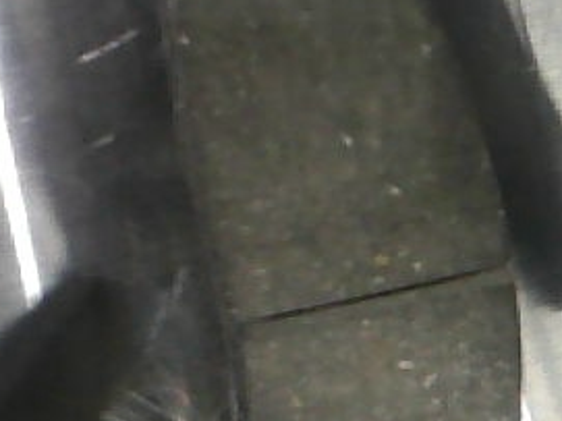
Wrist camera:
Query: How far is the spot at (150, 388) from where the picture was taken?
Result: The depth is 14.4 centimetres.
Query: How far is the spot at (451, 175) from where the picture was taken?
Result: The depth is 12.9 centimetres.
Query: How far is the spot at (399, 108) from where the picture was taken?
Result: The depth is 12.1 centimetres.
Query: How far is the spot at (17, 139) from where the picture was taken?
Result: The depth is 13.5 centimetres.
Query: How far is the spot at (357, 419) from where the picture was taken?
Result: The depth is 13.3 centimetres.
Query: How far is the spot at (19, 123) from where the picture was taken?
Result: The depth is 13.5 centimetres.
